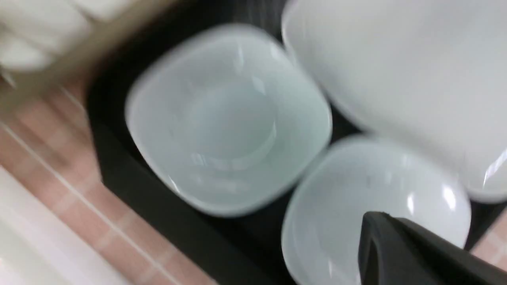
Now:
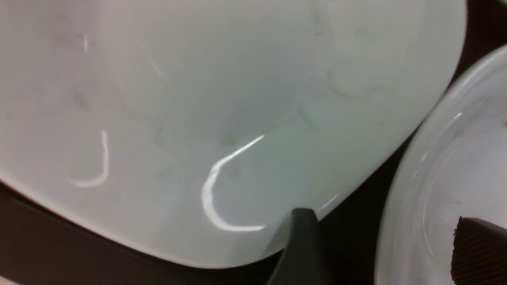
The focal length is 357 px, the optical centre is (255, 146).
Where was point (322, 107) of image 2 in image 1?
[276, 158]
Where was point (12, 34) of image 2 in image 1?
[153, 98]
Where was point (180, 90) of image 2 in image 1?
[214, 136]
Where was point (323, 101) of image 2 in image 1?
[277, 156]
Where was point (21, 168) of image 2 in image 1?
[141, 150]
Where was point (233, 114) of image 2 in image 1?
[235, 152]
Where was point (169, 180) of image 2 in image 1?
[199, 174]
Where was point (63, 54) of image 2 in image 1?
[170, 110]
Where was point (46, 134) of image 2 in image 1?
[154, 140]
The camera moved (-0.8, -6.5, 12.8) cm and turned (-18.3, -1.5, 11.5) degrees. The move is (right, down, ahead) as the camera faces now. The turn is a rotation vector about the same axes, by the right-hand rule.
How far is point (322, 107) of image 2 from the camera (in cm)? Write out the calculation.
Match in image 1: (276, 158)
Lens distortion: small
Corrected for the turn = (276, 158) rotated by (18.3, 1.5, -11.5) degrees = (277, 36)
Disparity in y = 36 - 107 = -71 px
Pixels from centre = 36 - 146 = -110 px
Depth = (focal length * move down - pixels from centre * move ahead) / disparity = (357 * (-6.5) - (-110) * 12.8) / (-71) = (-2320.5 - (-1408)) / (-71) = -912.5 / (-71) = 12.9 cm
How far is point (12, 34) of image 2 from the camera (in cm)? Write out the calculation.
Match in image 1: (153, 98)
Lens distortion: small
Corrected for the turn = (153, 98) rotated by (18.3, 1.5, -11.5) degrees = (134, -3)
Disparity in x = 134 - 12 = 122 px
Pixels from centre = 134 - 255 = -121 px
Depth = (focal length * move right - pixels from centre * move ahead) / disparity = (357 * (-0.8) - (-121) * 12.8) / 122 = (-285.6 - (-1548.8)) / 122 = 1263.2 / 122 = 10.4 cm
